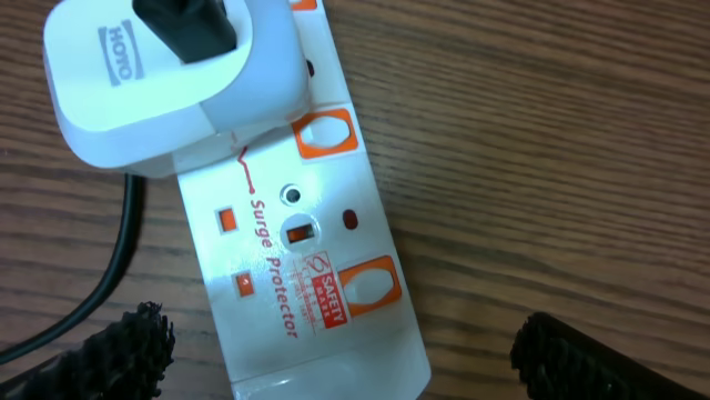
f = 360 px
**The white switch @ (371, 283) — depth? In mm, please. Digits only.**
121

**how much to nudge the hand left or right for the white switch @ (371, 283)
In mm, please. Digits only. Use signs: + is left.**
-6

